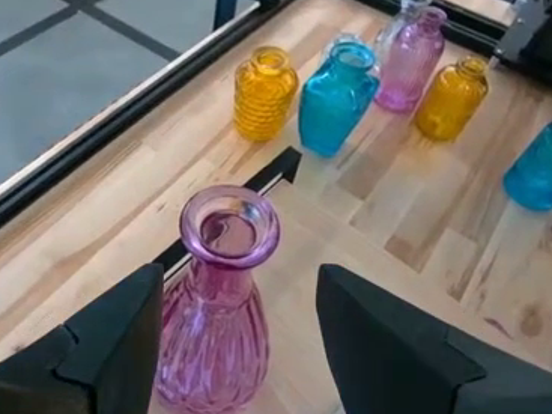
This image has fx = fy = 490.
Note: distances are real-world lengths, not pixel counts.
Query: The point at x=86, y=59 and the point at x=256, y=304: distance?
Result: Roughly 199 cm
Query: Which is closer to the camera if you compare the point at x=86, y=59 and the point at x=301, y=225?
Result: The point at x=301, y=225
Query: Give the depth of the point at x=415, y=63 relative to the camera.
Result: Roughly 63 cm
